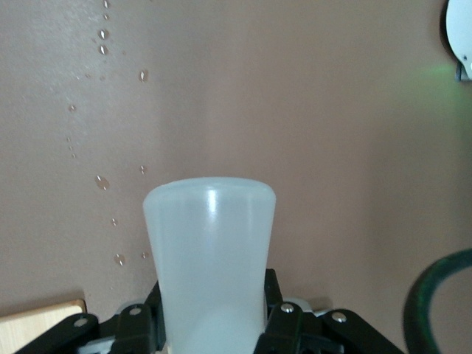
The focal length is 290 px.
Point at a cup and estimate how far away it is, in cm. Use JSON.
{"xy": [209, 224], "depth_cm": 12.4}
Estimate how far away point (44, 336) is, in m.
0.099
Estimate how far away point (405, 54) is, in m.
0.454
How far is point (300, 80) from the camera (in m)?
0.398
